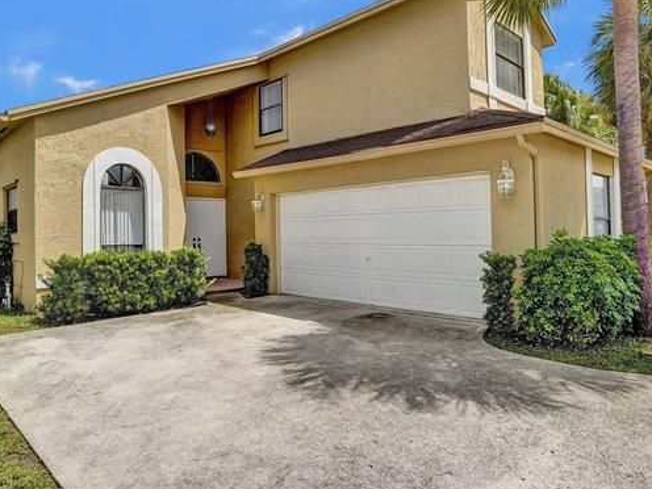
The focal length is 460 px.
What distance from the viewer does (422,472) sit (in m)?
3.22

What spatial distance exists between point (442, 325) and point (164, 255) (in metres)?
5.89

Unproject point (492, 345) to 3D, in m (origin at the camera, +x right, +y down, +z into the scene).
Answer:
(2.36, 1.42, 6.64)

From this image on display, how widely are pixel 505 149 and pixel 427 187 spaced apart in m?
1.61

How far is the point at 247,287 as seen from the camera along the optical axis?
11.7 meters

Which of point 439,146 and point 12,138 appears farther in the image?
point 12,138

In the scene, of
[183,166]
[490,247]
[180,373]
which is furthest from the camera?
[183,166]

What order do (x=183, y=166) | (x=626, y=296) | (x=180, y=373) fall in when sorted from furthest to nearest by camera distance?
(x=183, y=166) > (x=626, y=296) > (x=180, y=373)

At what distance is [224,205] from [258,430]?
10737 mm

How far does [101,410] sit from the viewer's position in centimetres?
447

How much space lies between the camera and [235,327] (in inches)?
313

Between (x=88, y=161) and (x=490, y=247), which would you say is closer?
(x=490, y=247)

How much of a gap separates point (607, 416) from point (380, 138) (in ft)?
23.0

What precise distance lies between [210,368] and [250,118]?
9.54 meters

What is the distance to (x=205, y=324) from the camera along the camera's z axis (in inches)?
327

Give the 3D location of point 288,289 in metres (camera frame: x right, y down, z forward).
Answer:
(-0.95, 1.12, 11.65)

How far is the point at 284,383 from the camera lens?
5.13 metres

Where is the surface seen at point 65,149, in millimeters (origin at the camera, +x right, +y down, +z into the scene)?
(-5514, -2030, 9542)

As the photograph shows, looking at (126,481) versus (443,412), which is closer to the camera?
(126,481)

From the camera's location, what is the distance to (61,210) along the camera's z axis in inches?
374

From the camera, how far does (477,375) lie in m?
5.33

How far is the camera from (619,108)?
6.85 meters

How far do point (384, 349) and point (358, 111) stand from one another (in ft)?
21.5
